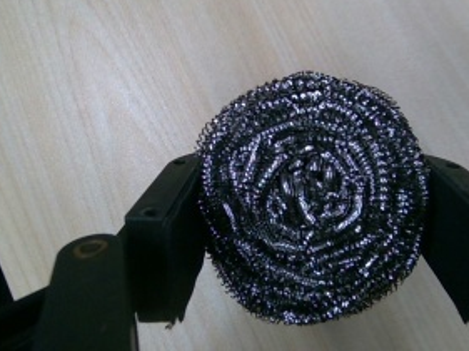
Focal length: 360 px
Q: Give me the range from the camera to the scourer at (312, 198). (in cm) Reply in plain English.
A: The scourer at (312, 198) is at a depth of 6.8 centimetres.
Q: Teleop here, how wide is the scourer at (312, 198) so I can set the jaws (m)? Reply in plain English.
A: The true width of the scourer at (312, 198) is 0.045 metres.
